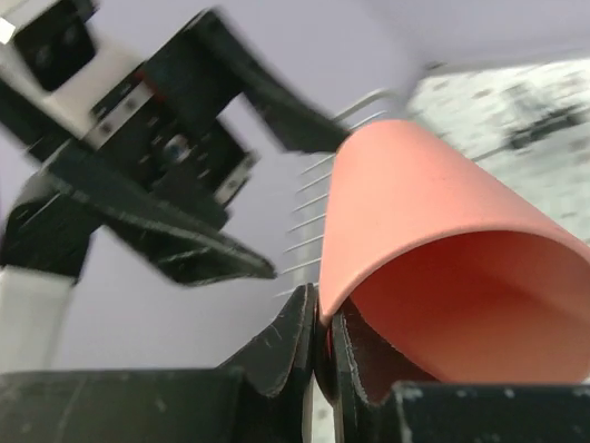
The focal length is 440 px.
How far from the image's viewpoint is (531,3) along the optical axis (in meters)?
0.603

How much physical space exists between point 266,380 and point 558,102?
2.193 feet

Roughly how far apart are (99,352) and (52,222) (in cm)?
50.7

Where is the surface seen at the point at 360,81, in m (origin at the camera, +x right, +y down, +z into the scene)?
(0.128, -0.272, 0.862)

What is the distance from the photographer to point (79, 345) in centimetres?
72.8

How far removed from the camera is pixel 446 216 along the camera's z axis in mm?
107

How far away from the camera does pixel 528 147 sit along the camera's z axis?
60.1 cm

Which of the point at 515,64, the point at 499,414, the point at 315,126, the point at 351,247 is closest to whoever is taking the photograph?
the point at 499,414

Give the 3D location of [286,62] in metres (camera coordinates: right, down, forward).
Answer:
(-0.014, -0.279, 0.790)

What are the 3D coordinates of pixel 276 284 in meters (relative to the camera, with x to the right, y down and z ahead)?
(-0.035, 0.124, 0.865)

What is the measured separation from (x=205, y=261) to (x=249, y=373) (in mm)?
174

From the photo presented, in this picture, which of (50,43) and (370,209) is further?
(50,43)

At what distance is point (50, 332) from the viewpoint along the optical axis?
1.192 ft

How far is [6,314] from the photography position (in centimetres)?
34.4

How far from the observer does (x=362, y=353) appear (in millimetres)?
86

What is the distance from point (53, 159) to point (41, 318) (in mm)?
192

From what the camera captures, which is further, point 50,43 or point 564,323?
point 50,43

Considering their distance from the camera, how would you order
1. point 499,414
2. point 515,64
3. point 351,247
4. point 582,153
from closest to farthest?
point 499,414
point 351,247
point 582,153
point 515,64

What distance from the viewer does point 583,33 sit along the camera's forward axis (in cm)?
59.8

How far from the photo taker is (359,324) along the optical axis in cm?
10.4

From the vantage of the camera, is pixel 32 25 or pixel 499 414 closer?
pixel 499 414

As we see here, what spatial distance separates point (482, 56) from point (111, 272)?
2.417 ft

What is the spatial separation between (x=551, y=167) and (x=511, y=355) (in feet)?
1.657
